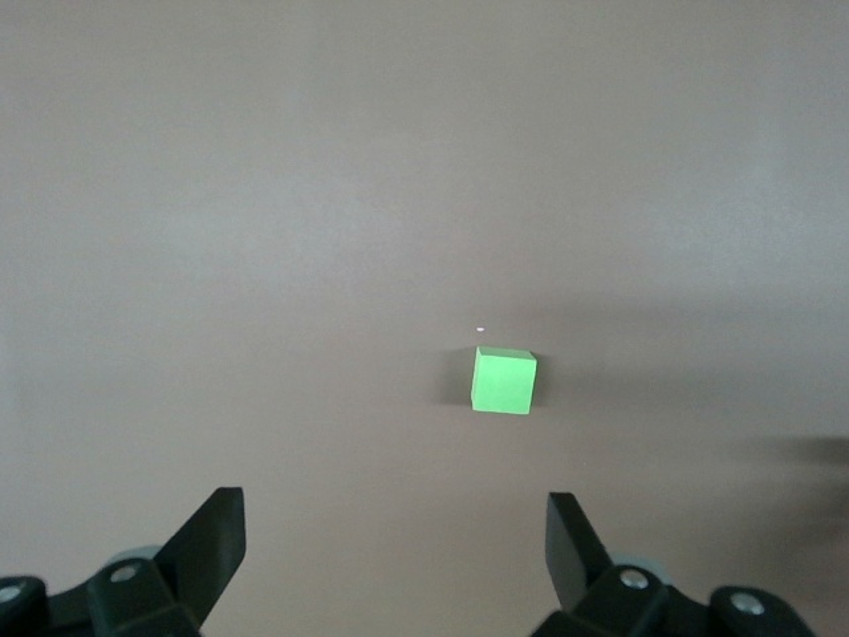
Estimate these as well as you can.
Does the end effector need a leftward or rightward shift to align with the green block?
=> right
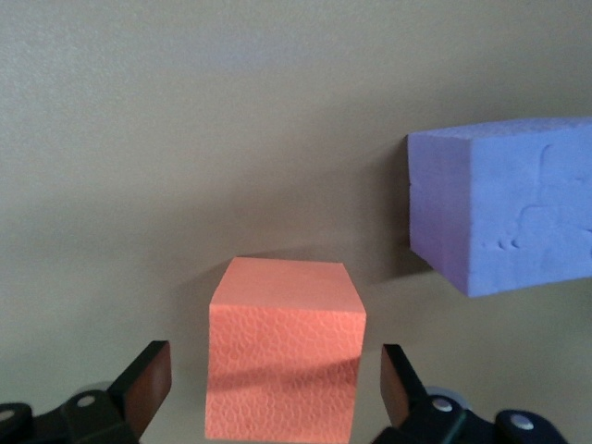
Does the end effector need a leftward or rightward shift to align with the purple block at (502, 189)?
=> right
